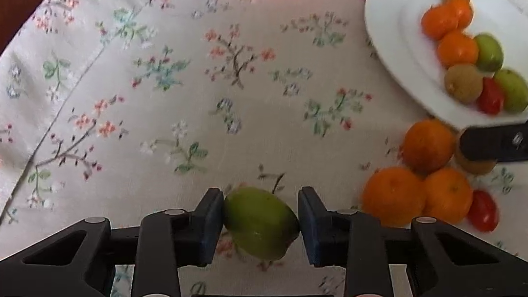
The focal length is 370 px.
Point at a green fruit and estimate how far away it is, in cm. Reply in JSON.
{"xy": [258, 222], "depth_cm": 13.0}
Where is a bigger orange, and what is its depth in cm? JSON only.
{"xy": [430, 142], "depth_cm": 19.3}
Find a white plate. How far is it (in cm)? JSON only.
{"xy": [397, 3], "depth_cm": 29.5}
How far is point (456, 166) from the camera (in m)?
0.196
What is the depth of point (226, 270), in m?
0.168
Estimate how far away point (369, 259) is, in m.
0.075
